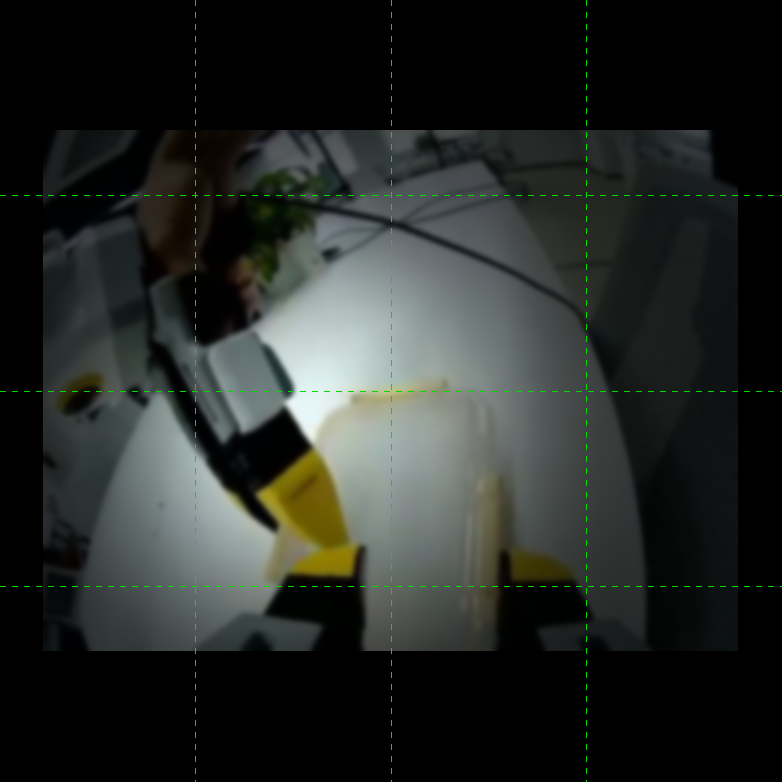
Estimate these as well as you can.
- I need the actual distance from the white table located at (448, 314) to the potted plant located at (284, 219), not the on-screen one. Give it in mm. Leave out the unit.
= 502
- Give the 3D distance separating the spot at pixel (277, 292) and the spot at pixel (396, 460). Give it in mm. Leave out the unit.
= 623
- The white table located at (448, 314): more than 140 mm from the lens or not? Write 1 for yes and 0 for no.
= 1
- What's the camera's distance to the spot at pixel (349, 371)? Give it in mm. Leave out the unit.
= 347
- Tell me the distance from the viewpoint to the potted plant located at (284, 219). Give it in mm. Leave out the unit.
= 588
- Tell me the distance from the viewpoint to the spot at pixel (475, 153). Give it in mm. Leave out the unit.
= 2184
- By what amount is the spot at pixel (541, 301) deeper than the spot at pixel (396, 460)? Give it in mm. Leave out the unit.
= 54
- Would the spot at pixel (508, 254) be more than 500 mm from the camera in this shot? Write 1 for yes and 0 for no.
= 0
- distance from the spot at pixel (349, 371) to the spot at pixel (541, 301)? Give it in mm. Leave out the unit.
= 229
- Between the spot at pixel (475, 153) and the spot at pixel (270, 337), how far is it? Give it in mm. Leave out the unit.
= 2905
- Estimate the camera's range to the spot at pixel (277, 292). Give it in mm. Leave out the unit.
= 699
